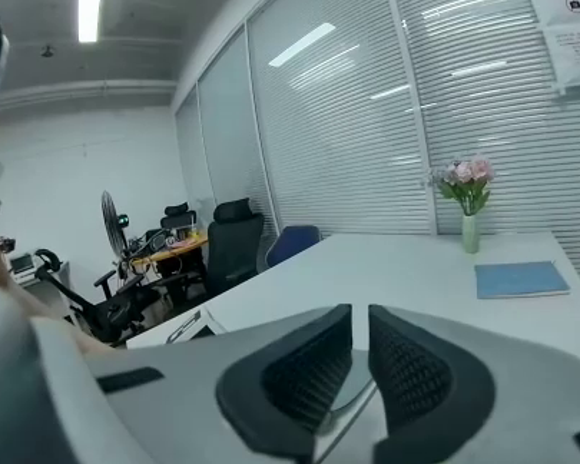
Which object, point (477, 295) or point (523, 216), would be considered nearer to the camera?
point (477, 295)

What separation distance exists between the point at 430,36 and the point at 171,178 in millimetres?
3522

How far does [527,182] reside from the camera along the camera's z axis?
419mm

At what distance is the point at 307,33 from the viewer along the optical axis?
3.002 ft

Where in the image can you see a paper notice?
(574, 33)

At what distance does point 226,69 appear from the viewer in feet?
5.30

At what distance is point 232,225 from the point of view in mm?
1734

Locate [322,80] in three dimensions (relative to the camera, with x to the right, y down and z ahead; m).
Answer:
(0.127, -0.768, 0.939)

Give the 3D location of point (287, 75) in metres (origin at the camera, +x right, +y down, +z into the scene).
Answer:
(-0.071, -0.924, 1.117)

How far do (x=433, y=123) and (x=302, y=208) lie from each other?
89.2 cm

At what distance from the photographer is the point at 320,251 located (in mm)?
974

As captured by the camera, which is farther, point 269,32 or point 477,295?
point 269,32

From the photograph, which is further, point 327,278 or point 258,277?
point 258,277

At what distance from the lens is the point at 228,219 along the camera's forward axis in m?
1.77

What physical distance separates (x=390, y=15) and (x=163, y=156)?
3408 mm

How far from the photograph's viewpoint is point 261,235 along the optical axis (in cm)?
164.0

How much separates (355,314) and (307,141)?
971mm

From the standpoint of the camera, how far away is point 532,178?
40.2 centimetres
